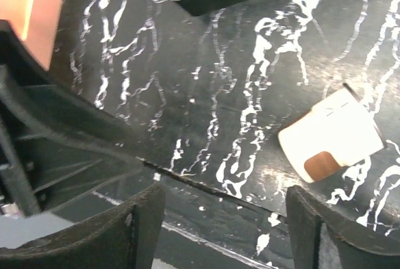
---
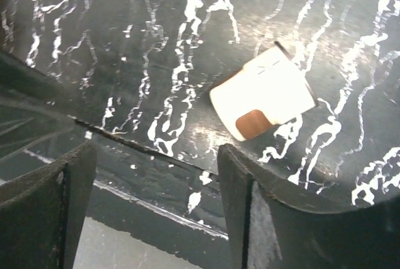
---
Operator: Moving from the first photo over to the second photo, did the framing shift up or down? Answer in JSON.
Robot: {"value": "down"}
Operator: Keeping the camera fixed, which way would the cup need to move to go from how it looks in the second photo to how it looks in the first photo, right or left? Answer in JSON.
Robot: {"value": "right"}
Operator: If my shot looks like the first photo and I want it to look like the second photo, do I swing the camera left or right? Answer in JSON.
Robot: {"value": "right"}
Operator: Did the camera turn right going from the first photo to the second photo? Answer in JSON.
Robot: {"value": "yes"}
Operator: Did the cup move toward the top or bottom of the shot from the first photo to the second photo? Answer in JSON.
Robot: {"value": "top"}
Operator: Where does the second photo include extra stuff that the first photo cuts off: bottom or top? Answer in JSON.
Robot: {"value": "bottom"}
